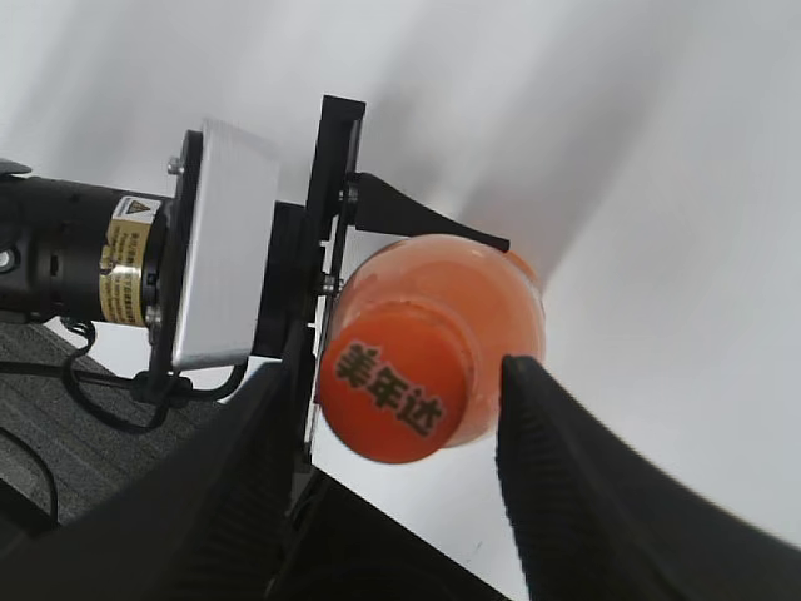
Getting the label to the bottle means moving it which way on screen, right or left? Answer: right
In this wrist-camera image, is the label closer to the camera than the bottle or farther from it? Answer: farther
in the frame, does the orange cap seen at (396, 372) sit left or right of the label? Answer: right
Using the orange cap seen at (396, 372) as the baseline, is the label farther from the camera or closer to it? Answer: farther
